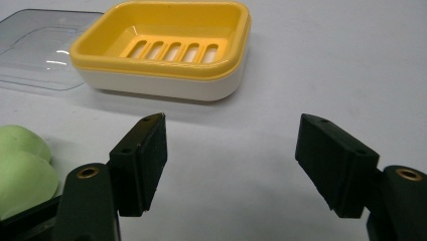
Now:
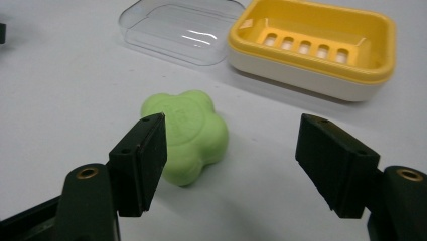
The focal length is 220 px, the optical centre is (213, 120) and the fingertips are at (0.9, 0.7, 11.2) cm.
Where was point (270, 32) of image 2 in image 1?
[140, 40]
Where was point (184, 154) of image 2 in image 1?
out of view
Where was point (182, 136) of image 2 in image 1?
out of view
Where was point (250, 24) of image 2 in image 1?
[107, 37]
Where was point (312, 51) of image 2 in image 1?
[180, 52]
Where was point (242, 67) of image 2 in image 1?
[97, 85]
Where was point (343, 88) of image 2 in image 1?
[195, 88]
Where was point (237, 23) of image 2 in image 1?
[79, 40]
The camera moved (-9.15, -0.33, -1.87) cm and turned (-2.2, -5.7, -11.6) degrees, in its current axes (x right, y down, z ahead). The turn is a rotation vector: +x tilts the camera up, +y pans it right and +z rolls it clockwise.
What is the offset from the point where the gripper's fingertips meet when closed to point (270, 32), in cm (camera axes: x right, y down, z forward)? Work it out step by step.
In image 1: (140, 40)
Lens distortion: small
With the camera's turn undone = (140, 40) rotated by (2.2, 5.7, 11.6) degrees = (181, 22)
Shift in x = 181 - 270 = -89 px
Pixels from centre = 181 - 213 = -32 px
Depth = (focal length × move right - pixels from centre × move ahead) / shift = (220 × (-9.15) - (-32) × (-1.87)) / (-89) = (-2013 - 59.84) / (-89) = -2072.84 / (-89) = 23.3 cm
Right of the camera = (x - centre x) × depth / focal length = (270 - 213) × 23.3 / 220 = 6.0 cm
Down from the camera = (y - centre y) × depth / focal length = (32 - 120) × 23.3 / 220 = -9.3 cm
From the fingertips = (right, down, depth) - fingertips = (6.0, -9.3, 23.3) - (0.9, 0.7, 11.2) = (5.1, -10.0, 12.1) cm
If I closed now, would that point be between the fingertips? no
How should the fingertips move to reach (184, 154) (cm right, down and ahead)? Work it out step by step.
In image 1: out of view, so can't triangulate
Depth ≈ 12.5 cm
Right of the camera = (x - centre x) × depth / focal length = (184 - 213) × 12.5 / 220 = -1.6 cm
Down from the camera = (y - centre y) × depth / focal length = (154 - 120) × 12.5 / 220 = 1.9 cm
From the fingertips = (right, down, depth) - fingertips = (-1.6, 1.9, 12.5) - (0.9, 0.7, 11.2) = (-2.5, 1.2, 1.3) cm
If I closed now, would that point be between the fingertips? maybe
